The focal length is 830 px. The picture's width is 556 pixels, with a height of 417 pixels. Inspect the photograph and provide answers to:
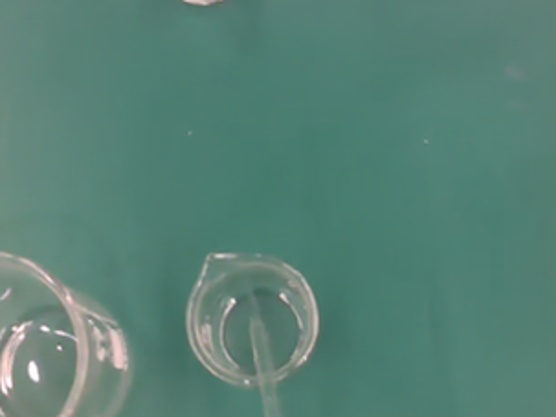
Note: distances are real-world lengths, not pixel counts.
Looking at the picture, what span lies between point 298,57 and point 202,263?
127 mm

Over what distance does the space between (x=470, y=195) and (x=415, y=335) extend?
8.2 centimetres

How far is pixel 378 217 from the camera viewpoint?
17.58 inches

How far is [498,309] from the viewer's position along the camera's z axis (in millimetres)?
433

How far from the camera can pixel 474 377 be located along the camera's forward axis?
42.6 cm

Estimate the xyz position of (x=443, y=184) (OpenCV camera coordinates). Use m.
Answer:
(0.090, -0.013, 0.449)

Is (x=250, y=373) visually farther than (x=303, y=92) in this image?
No

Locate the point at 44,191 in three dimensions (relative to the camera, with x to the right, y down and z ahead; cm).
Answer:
(-12.7, -0.9, 45.8)

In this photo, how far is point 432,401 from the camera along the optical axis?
0.42 m

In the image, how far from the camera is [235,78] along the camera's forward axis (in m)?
0.47

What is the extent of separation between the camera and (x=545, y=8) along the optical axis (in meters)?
0.47

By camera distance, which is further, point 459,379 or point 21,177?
point 21,177

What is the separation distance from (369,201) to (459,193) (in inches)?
1.93

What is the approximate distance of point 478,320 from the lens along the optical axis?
0.43 metres

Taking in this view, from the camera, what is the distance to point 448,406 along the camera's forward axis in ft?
1.39

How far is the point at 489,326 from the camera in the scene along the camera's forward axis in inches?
16.98

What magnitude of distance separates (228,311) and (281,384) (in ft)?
0.16

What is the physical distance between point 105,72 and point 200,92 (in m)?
0.06

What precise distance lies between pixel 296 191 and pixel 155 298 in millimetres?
95

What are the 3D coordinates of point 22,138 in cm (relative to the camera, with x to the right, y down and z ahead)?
(-14.0, -3.8, 46.5)

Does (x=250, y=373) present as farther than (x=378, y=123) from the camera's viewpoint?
No
